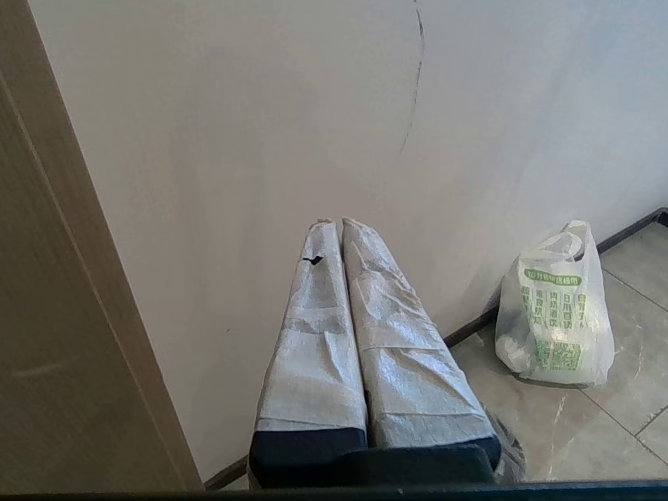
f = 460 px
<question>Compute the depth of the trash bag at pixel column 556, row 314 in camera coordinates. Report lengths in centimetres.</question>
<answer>97.4 centimetres</answer>
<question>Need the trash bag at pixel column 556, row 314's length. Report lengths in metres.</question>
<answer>0.333 metres</answer>
